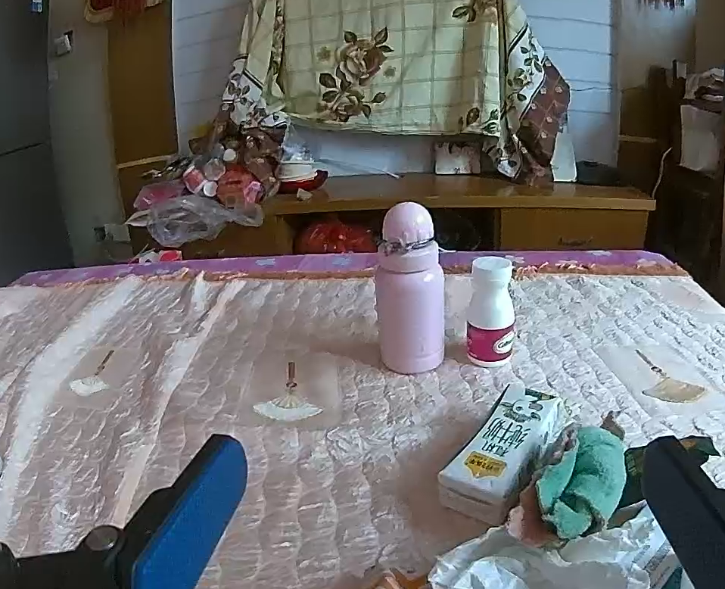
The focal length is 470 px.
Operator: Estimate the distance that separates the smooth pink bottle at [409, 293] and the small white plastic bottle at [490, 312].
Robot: 85 millimeters
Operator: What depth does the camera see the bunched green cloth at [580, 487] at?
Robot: 247 millimeters
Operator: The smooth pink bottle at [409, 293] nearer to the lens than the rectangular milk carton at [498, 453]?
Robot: no
